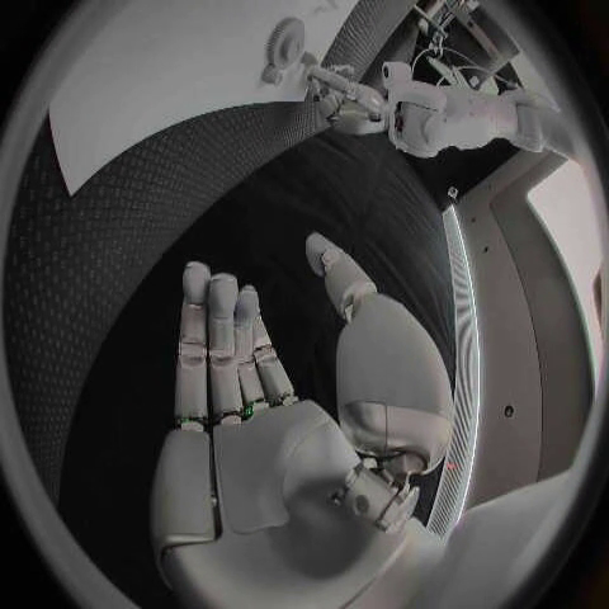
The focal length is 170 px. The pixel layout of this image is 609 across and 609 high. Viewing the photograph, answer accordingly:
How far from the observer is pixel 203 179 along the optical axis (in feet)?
0.63

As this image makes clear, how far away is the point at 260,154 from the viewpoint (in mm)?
270

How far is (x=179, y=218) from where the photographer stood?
0.19 meters

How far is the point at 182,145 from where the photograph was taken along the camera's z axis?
0.13 metres

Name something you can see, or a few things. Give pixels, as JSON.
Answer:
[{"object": "gear", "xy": [287, 43]}]

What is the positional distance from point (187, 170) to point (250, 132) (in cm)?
11.4

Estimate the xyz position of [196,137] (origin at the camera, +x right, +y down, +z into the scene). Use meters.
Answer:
(-0.117, -0.151, 0.138)

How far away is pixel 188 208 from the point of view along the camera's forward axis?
19.9 cm

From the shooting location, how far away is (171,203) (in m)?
0.17

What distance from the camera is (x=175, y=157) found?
0.13 meters

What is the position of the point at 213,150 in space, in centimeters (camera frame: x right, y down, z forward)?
(-11.2, -16.1, 17.4)

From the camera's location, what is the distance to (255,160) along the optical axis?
0.883 feet
